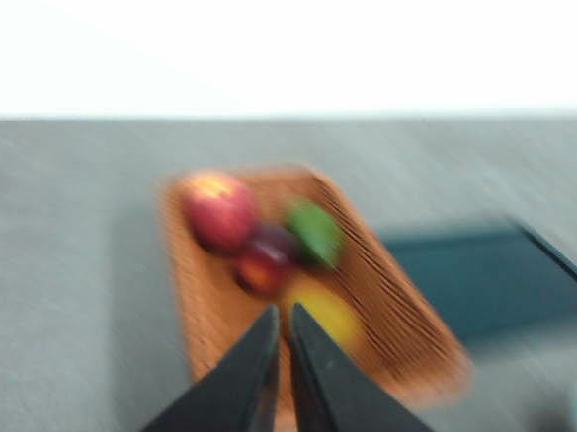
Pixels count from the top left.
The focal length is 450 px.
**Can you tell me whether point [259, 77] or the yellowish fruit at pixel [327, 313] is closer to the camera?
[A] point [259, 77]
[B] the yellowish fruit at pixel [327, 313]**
[B] the yellowish fruit at pixel [327, 313]

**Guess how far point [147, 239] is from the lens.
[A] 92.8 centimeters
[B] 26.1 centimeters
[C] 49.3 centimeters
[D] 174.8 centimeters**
[C] 49.3 centimeters

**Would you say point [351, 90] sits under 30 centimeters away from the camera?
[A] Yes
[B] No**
[B] No

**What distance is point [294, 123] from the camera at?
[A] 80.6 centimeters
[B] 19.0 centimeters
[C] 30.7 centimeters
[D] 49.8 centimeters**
[A] 80.6 centimeters

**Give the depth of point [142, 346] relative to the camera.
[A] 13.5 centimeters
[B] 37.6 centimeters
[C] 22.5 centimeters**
[B] 37.6 centimeters

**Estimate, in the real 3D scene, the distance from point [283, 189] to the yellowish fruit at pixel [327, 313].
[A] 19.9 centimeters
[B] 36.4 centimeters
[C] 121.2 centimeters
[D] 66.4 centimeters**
[A] 19.9 centimeters

